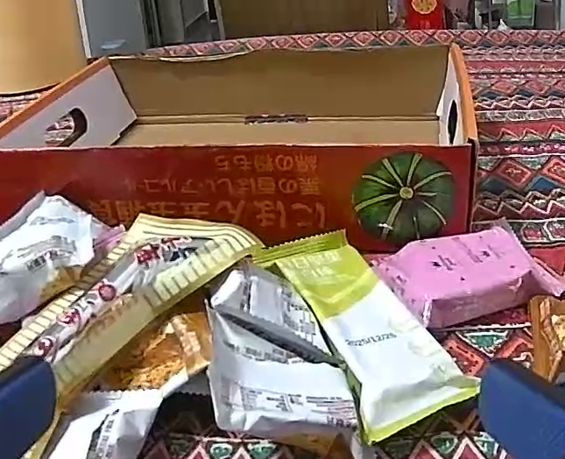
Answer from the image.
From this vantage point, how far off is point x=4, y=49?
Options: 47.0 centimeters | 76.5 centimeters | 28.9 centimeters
76.5 centimeters
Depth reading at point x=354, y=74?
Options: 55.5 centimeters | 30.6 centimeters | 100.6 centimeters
55.5 centimeters
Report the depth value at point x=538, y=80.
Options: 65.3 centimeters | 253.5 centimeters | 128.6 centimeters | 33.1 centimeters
65.3 centimeters
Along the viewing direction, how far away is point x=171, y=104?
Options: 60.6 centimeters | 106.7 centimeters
60.6 centimeters
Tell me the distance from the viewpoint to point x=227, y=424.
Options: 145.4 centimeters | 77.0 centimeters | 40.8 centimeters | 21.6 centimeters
21.6 centimeters
